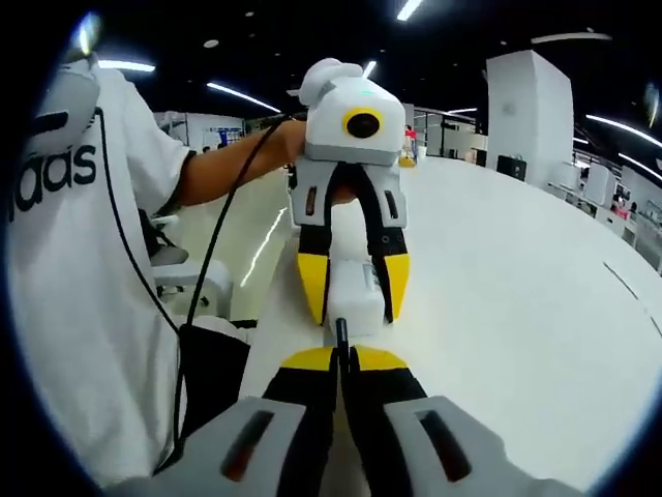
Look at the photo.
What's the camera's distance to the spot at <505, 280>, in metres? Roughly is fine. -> The camera is 0.19 metres from the spot at <505, 280>.
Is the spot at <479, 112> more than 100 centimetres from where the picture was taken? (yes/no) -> yes
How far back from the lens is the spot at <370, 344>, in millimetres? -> 141 millimetres or so.
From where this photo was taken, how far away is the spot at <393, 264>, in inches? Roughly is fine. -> I'd estimate 6 inches.
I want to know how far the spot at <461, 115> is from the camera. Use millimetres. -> It's 4361 millimetres away.
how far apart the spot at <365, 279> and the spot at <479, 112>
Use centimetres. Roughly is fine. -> Close to 408 centimetres.
